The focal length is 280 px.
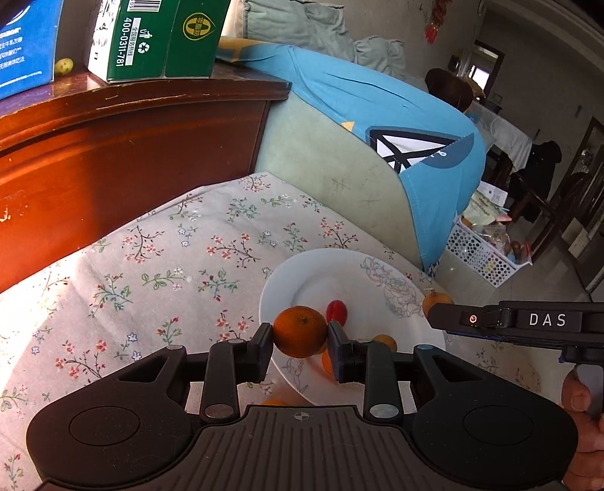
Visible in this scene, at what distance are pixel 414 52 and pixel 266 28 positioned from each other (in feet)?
4.813

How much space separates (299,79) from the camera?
1.169 ft

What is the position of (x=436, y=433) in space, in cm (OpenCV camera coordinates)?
(3.0, 3.8, 4.9)

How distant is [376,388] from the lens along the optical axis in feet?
0.236

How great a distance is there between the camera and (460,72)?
2.112 metres

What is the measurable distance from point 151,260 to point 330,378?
0.214 metres

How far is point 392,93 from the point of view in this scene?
296mm

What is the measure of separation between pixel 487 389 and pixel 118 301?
0.276m

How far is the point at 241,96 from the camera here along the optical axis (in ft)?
1.005

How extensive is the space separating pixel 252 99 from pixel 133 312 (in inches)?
11.59

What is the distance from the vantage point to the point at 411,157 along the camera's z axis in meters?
0.318

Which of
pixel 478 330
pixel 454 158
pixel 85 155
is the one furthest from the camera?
pixel 454 158

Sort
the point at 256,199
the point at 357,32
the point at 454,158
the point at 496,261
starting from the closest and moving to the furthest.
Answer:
the point at 454,158, the point at 256,199, the point at 357,32, the point at 496,261

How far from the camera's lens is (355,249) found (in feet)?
1.206

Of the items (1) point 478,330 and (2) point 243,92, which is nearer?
(1) point 478,330

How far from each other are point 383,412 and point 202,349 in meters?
0.195

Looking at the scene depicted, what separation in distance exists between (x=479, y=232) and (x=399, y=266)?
3.026 ft

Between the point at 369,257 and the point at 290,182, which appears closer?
the point at 369,257

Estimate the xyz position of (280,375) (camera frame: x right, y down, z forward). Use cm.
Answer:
(-1.9, 9.6, 22.5)

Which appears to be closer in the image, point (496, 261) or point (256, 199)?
point (256, 199)

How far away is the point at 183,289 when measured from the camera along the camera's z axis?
0.845 ft

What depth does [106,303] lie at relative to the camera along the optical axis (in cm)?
21.5

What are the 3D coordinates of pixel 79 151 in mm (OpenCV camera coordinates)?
(-214, -106, 192)
